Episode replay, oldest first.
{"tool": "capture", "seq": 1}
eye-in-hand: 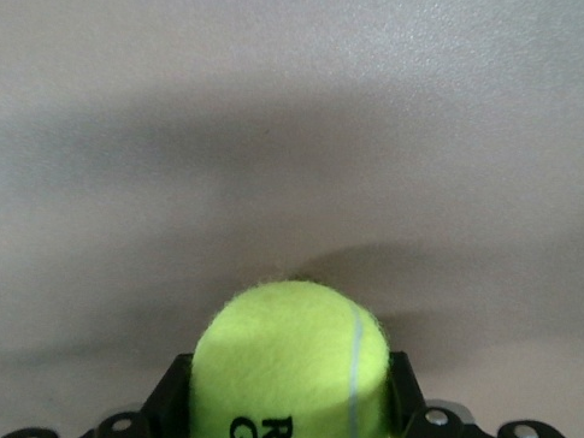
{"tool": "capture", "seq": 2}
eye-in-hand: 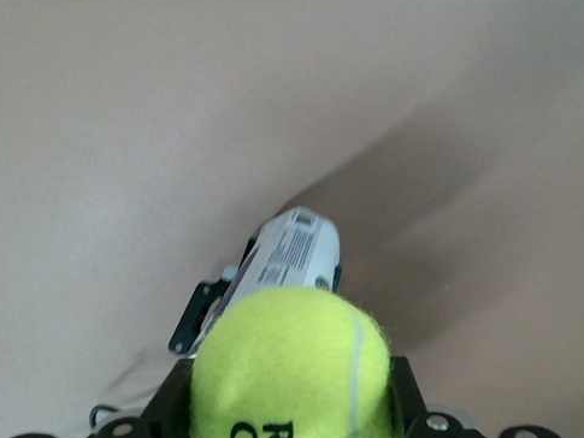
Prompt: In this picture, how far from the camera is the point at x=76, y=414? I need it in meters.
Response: 0.556

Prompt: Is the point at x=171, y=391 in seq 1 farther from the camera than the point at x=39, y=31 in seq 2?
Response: No

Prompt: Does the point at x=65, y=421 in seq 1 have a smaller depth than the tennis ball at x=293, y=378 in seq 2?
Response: No

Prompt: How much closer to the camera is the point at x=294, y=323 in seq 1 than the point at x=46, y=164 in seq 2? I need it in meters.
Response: 0.293

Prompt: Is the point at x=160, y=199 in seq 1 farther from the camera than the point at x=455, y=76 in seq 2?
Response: No

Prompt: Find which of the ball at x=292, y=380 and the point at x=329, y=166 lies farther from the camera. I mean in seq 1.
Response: point at x=329, y=166

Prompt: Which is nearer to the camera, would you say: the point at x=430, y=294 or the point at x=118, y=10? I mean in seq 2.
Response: point at x=118, y=10

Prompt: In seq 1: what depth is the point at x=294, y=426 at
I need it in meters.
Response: 0.121

